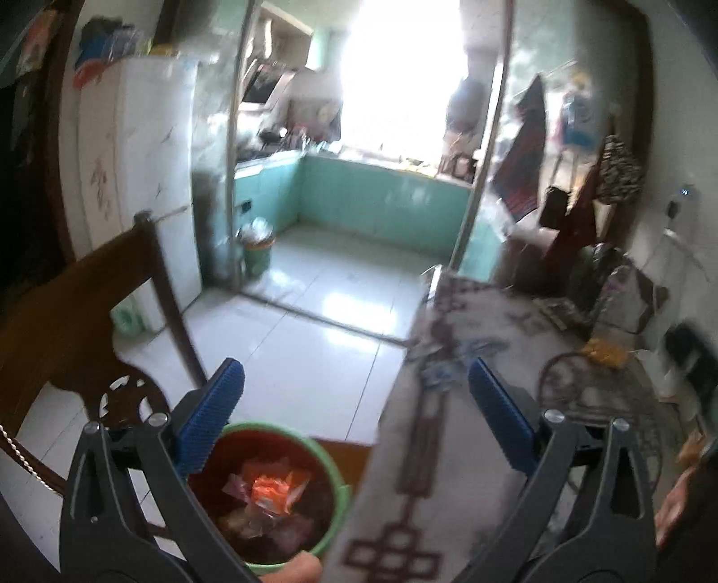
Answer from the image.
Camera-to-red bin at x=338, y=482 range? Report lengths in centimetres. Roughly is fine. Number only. 31
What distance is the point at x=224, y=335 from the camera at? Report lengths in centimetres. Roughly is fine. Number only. 137
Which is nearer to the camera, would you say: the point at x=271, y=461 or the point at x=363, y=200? point at x=271, y=461
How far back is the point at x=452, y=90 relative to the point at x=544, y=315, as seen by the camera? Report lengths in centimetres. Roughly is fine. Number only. 158
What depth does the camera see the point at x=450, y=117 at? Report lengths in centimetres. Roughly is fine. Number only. 234
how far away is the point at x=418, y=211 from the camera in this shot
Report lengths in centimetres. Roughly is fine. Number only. 251
